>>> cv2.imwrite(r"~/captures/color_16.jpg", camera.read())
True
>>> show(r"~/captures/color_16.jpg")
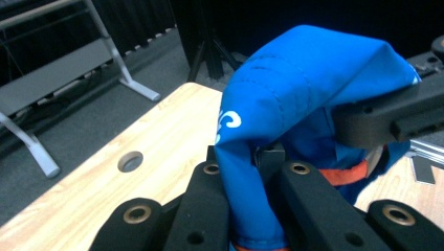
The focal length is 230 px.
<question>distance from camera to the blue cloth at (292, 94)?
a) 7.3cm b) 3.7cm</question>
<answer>a</answer>
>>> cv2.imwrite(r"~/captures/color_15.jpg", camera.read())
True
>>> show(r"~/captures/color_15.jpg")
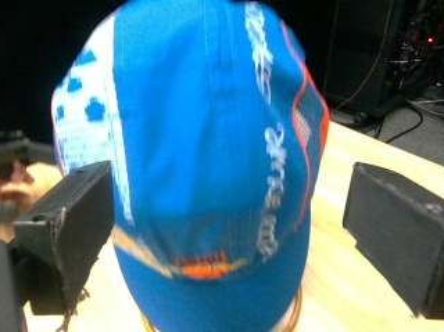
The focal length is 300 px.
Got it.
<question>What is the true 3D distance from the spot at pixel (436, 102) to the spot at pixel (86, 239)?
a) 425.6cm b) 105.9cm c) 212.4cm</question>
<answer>c</answer>
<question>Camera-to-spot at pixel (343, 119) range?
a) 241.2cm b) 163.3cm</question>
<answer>b</answer>
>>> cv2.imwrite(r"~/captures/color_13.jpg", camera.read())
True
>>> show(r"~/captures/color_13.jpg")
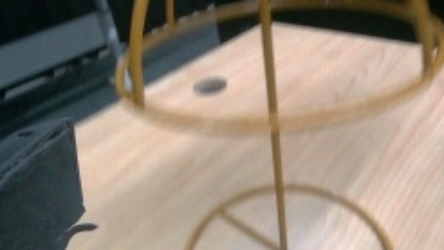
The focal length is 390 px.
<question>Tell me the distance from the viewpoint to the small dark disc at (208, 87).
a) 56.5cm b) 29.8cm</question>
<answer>a</answer>
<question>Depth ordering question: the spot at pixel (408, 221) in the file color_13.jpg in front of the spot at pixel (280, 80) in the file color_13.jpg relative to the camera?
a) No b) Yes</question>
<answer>b</answer>
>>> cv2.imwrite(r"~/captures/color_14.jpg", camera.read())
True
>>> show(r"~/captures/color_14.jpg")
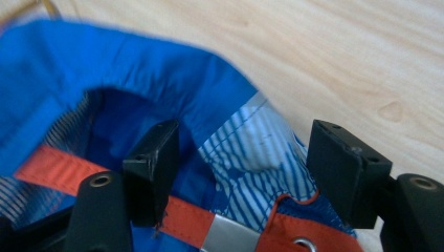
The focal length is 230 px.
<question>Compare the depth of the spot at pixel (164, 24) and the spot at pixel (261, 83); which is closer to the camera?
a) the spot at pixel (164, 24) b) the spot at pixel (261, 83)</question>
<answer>b</answer>
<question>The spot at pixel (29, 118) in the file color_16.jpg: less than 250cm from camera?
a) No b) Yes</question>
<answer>b</answer>
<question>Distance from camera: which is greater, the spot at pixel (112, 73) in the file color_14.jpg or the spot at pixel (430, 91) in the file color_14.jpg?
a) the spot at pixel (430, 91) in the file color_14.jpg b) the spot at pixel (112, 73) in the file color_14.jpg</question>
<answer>a</answer>
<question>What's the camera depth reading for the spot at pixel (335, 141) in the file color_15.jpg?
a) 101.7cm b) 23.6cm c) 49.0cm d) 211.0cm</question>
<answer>c</answer>
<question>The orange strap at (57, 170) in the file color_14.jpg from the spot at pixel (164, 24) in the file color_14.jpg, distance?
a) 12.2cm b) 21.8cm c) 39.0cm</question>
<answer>a</answer>
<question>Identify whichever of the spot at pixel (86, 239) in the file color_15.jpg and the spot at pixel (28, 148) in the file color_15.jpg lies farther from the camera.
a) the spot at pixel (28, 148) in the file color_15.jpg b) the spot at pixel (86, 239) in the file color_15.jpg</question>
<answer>a</answer>
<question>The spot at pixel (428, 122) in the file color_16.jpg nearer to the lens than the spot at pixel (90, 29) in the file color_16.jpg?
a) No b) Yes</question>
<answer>b</answer>
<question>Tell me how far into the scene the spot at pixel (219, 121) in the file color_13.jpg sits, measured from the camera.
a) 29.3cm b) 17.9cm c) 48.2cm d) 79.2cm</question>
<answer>c</answer>
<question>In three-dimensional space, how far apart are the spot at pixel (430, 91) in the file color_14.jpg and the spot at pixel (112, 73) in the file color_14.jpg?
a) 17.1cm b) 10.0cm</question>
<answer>a</answer>
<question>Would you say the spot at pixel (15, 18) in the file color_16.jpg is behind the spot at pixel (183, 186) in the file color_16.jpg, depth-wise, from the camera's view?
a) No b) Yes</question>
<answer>b</answer>
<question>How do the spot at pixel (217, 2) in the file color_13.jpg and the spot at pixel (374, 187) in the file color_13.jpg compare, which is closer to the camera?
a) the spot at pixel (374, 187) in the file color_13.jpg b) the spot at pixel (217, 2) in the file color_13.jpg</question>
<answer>a</answer>
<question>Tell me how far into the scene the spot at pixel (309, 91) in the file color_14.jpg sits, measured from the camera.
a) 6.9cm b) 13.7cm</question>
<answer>b</answer>
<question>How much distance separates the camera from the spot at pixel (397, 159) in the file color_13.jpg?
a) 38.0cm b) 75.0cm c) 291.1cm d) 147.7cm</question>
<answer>a</answer>
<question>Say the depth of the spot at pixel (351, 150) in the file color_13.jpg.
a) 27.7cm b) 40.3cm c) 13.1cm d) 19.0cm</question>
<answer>b</answer>
